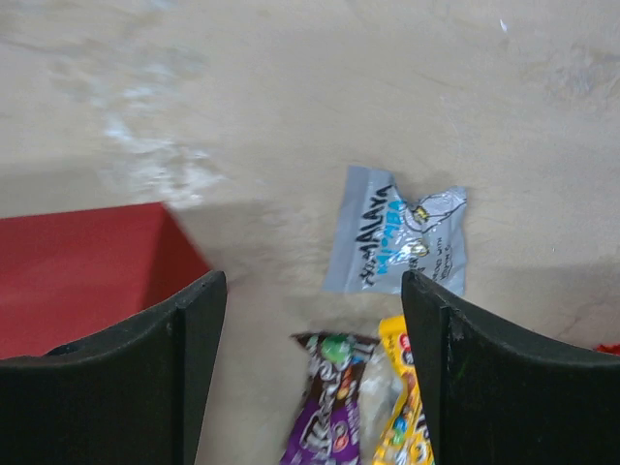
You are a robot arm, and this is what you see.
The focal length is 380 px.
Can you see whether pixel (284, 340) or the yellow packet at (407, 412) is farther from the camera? pixel (284, 340)
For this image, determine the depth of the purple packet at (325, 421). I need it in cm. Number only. 26.4
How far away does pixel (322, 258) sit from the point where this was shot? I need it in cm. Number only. 28.8
